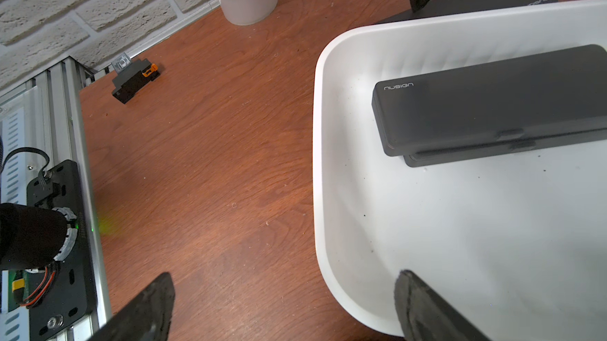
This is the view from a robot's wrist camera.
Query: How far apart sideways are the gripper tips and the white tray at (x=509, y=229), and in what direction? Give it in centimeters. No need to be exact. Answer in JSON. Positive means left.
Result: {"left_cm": -20}
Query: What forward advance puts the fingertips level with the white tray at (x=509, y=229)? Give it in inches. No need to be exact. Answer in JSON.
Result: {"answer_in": 4}
